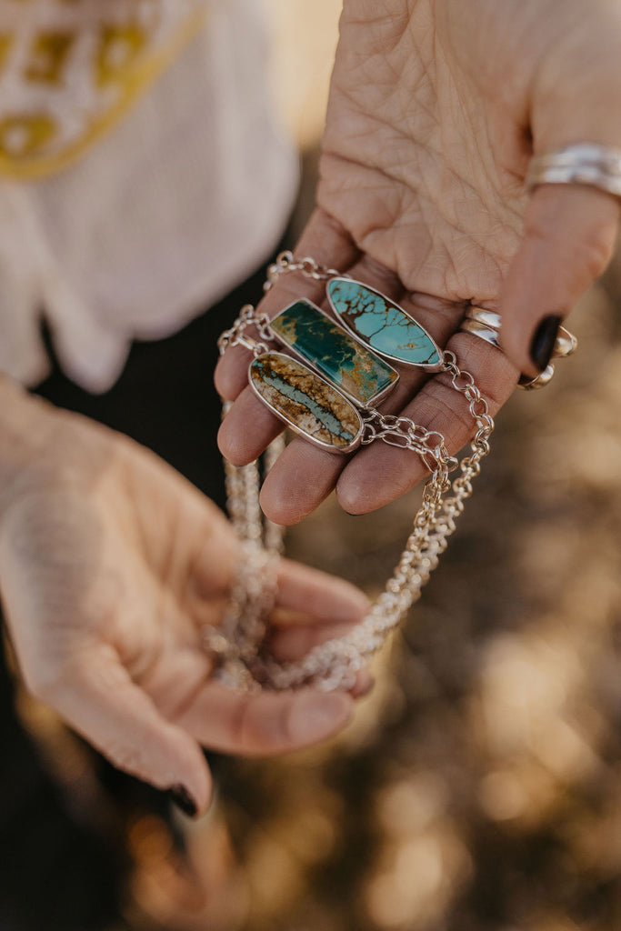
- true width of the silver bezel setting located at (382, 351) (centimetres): 1.6
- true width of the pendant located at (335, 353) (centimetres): 1.6
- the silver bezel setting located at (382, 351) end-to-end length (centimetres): 4.3
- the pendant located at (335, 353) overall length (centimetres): 4.2
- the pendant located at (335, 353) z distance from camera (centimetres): 32.8
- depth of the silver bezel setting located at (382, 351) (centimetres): 32.3
